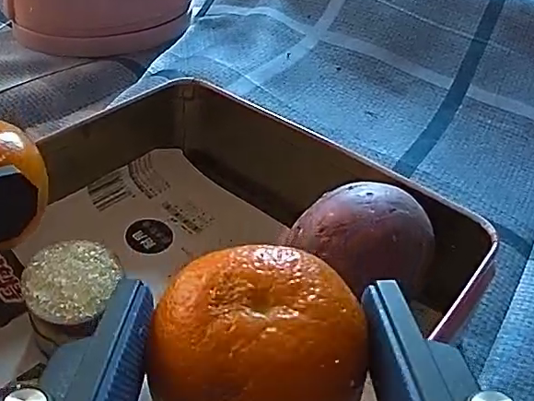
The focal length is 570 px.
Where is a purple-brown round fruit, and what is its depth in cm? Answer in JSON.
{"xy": [372, 229], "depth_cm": 16.5}
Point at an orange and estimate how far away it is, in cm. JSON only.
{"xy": [259, 338], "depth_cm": 9.7}
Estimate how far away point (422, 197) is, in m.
0.185
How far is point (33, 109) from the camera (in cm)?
29.3
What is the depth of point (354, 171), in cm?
20.3
